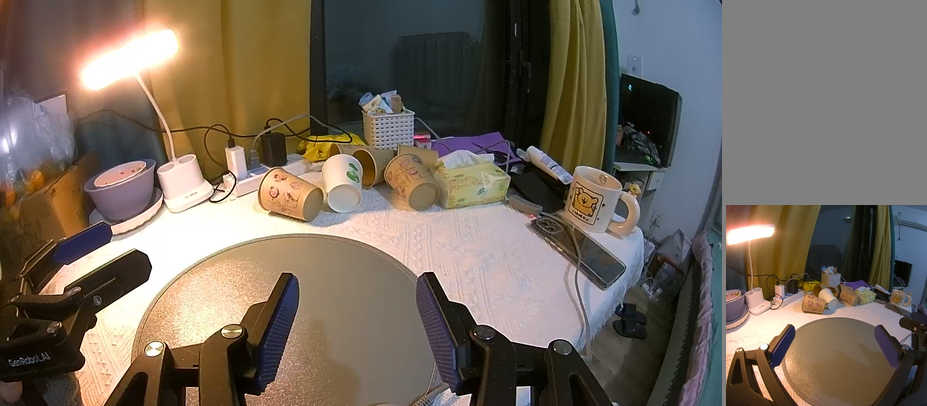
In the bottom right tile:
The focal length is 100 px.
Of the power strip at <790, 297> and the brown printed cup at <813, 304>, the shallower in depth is the brown printed cup.
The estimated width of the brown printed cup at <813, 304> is 8.3 cm.
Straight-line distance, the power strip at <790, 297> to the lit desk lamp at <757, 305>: 16.4 cm.
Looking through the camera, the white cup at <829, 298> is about 42.3 cm away.
